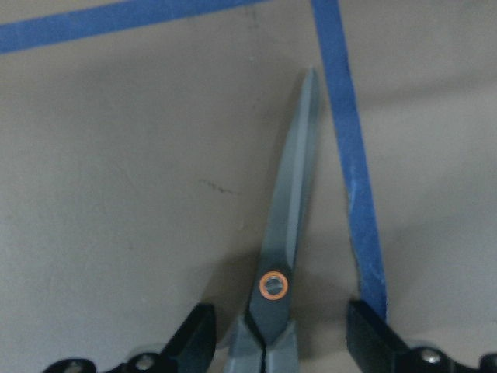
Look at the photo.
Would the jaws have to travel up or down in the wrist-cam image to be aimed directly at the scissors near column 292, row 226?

up

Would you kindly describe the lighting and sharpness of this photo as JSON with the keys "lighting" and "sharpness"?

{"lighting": "dim", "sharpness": "slightly soft"}

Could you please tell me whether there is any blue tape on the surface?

Yes, there are strips of blue tape on the surface.

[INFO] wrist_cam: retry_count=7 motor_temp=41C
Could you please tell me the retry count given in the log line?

7 retries

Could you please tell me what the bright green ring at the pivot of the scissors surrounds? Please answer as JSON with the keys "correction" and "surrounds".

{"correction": "the ring is orange, not bright green", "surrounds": "a grey pivot screw"}

